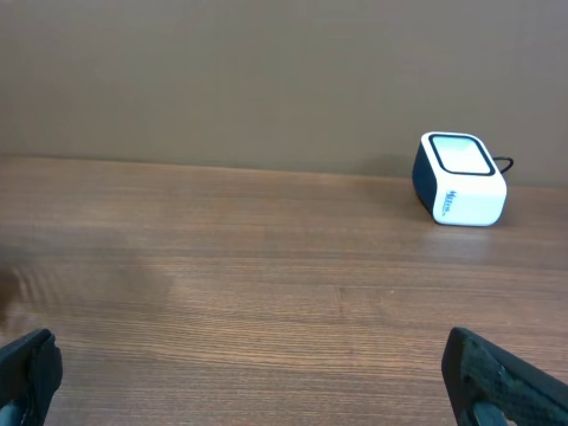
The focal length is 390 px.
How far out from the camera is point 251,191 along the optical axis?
0.553 meters

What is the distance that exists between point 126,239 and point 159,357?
0.577 feet

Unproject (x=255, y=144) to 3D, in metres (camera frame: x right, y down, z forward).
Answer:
(-0.047, -0.109, 0.617)

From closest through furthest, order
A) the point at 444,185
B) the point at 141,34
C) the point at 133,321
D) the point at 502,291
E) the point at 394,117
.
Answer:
the point at 133,321, the point at 502,291, the point at 444,185, the point at 141,34, the point at 394,117

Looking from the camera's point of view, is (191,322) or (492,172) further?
(492,172)

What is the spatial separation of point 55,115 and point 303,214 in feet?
1.387

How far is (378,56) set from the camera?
1.833ft

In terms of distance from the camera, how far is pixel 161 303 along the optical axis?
0.342 meters

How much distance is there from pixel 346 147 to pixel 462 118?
0.178 m

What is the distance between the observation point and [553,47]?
22.16 inches

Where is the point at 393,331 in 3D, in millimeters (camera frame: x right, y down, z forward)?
(95, 104, 342)

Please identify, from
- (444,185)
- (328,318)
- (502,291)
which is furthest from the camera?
(444,185)

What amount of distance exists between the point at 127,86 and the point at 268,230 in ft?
1.040

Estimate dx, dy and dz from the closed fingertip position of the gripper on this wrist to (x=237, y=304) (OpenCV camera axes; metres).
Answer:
(-0.035, 0.051, 0.257)

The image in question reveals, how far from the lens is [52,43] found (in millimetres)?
525

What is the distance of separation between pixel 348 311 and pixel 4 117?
0.600m

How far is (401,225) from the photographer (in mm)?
504

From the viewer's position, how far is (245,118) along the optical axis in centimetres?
59.5

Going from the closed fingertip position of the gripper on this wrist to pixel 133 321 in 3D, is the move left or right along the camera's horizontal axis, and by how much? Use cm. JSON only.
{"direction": "left", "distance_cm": 12.1}

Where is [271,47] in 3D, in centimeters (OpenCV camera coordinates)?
(-1.8, -23.5, 54.6)

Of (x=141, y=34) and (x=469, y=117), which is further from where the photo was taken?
(x=469, y=117)

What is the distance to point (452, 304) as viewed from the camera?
381 mm

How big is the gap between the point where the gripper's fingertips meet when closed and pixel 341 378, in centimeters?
22.6

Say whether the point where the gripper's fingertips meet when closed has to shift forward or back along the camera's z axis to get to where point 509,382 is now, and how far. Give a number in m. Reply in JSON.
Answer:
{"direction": "back", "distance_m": 0.020}

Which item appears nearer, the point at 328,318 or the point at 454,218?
the point at 328,318

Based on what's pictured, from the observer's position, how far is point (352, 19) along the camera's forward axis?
532 millimetres

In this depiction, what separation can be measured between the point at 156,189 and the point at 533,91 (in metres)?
0.568
